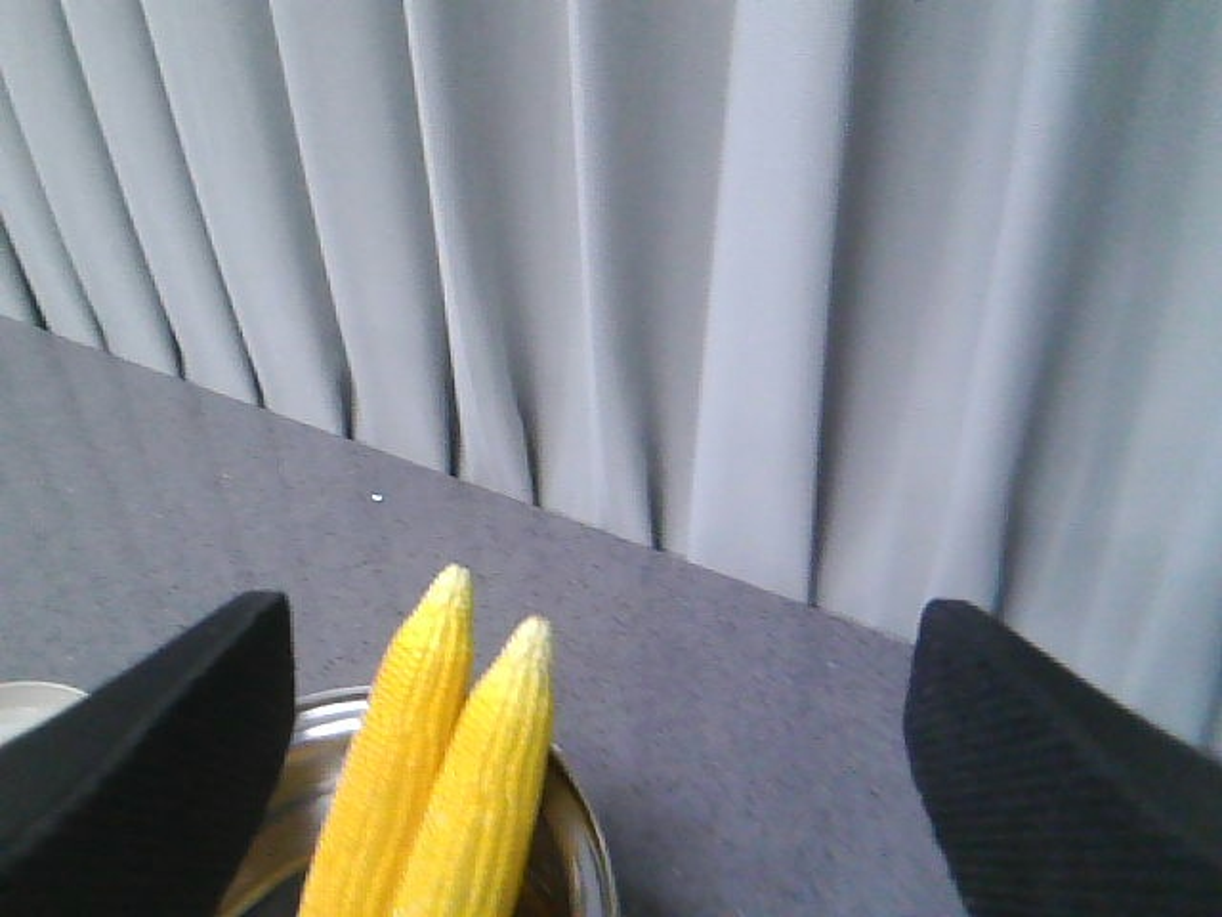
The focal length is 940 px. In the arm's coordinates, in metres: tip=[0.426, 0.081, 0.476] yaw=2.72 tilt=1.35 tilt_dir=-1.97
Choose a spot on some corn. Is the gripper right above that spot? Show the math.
Corn: pixel (401, 744)
Spot straight below the gripper: below the picture
Error right in the picture ~ -0.113 m
Error up in the picture ~ 0.191 m
Picture right, in the arm's axes = (cos(yaw), sin(yaw)) = (cos(2.72), sin(2.72)) = (-0.912, 0.409)
Picture up, in the arm's axes = (-sin(yaw), cos(yaw)) = (-0.409, -0.912)
Move = error right * picture right + error up * picture up = -0.113 * (-0.912, 0.409) + 0.191 * (-0.409, -0.912) = (0.025, -0.220) m
Goal = tip + move = (0.426, 0.081) + (0.025, -0.220) = (0.451, -0.139) m
Length of the move = sqrt(0.025**2 + (-0.220)**2) = 0.221 m
Lined up (within 0.02 m)? 0.221 >= 0.02, so no
